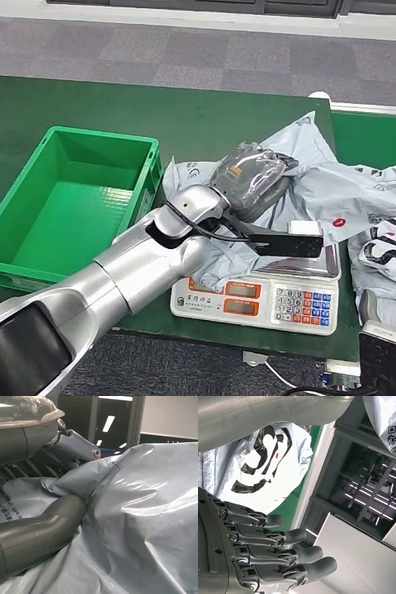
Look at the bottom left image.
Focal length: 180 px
Input: Checking: how far is the surface at (x=180, y=423) from my camera right now?
A: 2.57 m B: 3.84 m C: 5.74 m
Output: A
Input: What's the range from the camera to the surface at (x=172, y=424)?
A: 1.44 m B: 0.81 m C: 2.57 m
Output: C
Input: Report the depth value at the surface at (x=195, y=421).
A: 1.28 m B: 5.08 m C: 10.11 m D: 2.55 m
Output: D
Input: does the surface at (x=176, y=416) exceed 1.9 m in distance from the camera
A: No B: Yes
Output: B
Input: I'd like the distance from the camera to the surface at (x=171, y=406).
A: 0.84 m B: 1.46 m C: 4.38 m D: 2.53 m
Output: D
